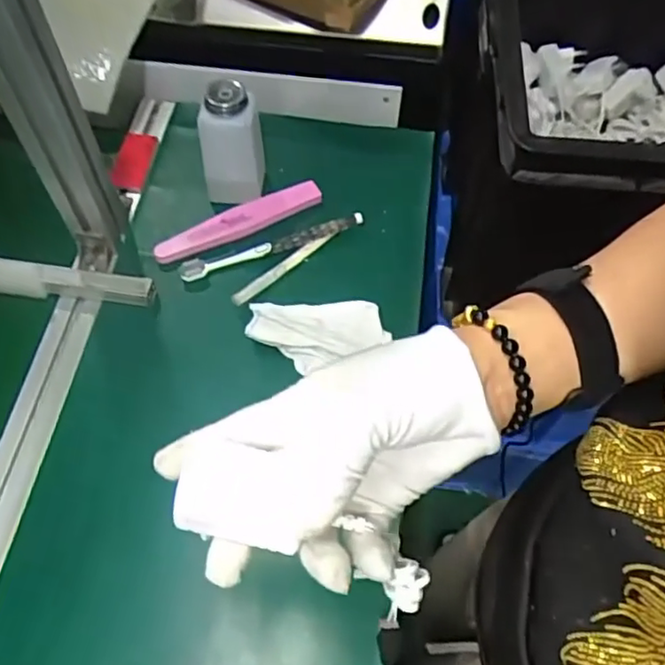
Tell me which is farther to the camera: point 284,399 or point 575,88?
point 575,88

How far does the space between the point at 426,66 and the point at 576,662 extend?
2.195 feet

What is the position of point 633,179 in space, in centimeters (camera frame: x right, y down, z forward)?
(23.8, -12.1, 49.9)

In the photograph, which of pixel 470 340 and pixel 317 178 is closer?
pixel 470 340

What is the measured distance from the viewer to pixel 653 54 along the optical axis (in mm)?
774

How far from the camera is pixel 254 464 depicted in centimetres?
28.8

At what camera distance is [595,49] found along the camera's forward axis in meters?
0.78

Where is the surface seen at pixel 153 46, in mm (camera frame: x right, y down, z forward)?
(-217, -347, 765)

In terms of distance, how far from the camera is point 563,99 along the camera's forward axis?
0.80 metres

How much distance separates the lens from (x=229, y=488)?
11.27 inches

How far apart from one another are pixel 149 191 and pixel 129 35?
232 mm

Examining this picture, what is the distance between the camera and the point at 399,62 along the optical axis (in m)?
0.74

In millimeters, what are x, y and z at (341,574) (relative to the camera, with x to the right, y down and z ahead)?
(4, 101, 262)

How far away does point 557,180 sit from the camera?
20.33 inches

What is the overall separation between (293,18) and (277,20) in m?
0.03

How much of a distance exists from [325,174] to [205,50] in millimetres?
250

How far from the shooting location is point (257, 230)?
0.63 meters

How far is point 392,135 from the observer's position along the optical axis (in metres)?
0.69

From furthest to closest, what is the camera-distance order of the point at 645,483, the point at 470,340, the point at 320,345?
the point at 320,345 → the point at 470,340 → the point at 645,483

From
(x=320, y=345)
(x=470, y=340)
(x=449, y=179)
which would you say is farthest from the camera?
(x=449, y=179)

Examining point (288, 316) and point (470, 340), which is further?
point (288, 316)

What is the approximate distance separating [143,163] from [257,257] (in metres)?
0.18

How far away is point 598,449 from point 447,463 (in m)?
0.07
